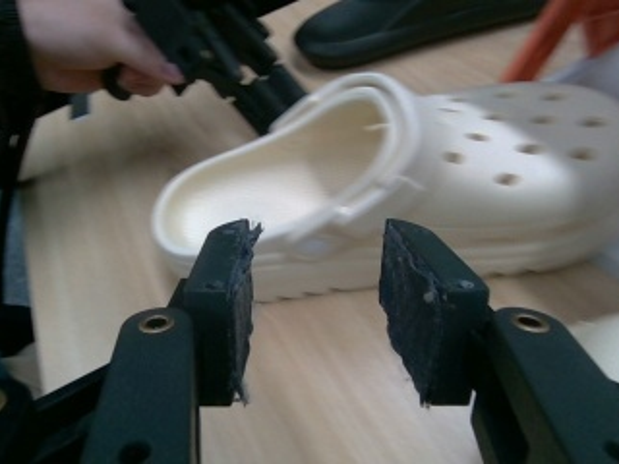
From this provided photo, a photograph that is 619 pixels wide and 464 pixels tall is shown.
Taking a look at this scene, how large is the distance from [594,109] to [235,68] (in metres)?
0.194

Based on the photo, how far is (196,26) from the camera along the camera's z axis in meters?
0.232

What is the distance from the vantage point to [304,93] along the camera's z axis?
0.274 meters

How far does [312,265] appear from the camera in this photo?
0.763ft

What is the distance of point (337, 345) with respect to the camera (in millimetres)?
230

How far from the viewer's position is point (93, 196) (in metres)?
0.334

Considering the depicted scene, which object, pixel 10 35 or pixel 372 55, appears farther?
pixel 372 55

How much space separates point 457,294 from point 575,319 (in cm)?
18.8

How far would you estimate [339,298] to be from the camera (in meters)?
0.247

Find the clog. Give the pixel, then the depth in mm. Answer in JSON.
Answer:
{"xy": [414, 165], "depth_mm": 200}

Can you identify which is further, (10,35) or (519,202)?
(10,35)

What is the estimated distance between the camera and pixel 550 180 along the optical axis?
20.5 centimetres

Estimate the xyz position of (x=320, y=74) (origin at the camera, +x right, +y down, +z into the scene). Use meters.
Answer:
(0.009, -0.145, 0.387)

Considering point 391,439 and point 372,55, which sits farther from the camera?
point 372,55

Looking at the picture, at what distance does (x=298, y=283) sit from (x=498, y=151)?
0.408 ft

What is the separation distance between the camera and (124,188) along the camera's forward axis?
333 millimetres

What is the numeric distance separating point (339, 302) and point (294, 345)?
1.40 inches

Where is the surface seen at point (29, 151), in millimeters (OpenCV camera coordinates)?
(-270, -78, 387)
